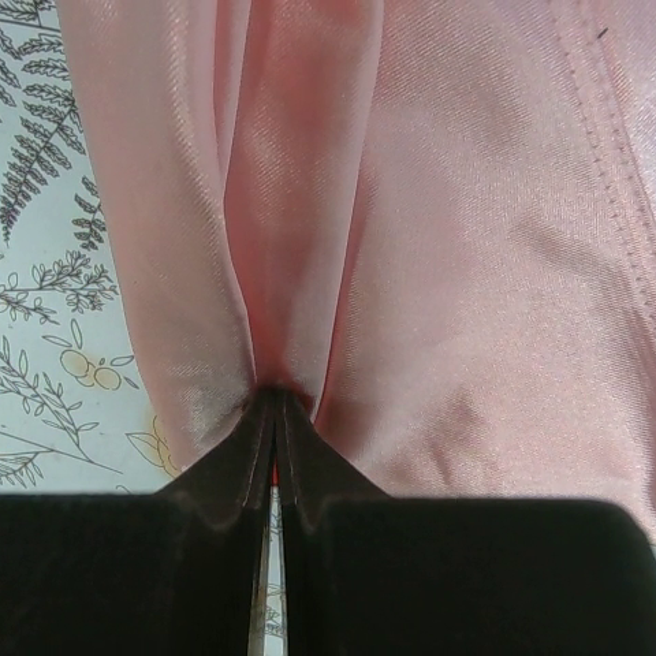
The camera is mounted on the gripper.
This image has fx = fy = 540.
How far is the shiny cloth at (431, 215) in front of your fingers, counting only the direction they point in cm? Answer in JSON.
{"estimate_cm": 1.4}

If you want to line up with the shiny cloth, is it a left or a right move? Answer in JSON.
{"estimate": "right"}

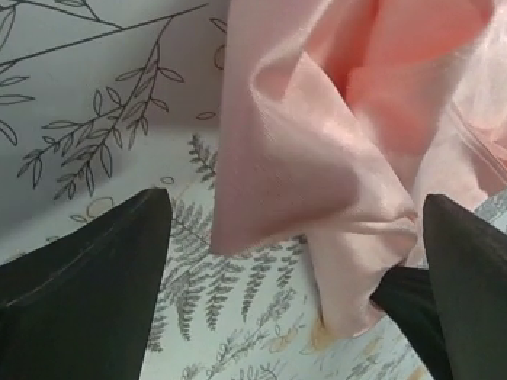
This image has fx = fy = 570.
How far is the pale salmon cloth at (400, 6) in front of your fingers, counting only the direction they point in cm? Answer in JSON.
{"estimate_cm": 5.9}

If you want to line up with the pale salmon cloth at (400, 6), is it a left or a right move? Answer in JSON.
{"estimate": "right"}

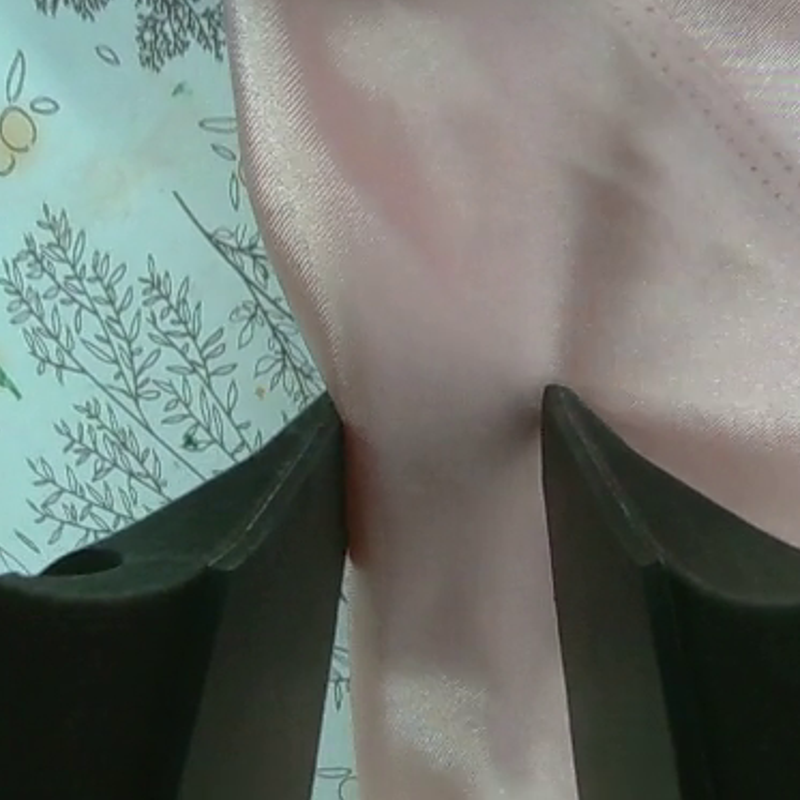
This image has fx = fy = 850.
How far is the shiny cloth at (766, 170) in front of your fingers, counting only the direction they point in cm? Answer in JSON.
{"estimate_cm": 2.7}

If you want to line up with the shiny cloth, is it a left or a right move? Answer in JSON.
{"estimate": "right"}

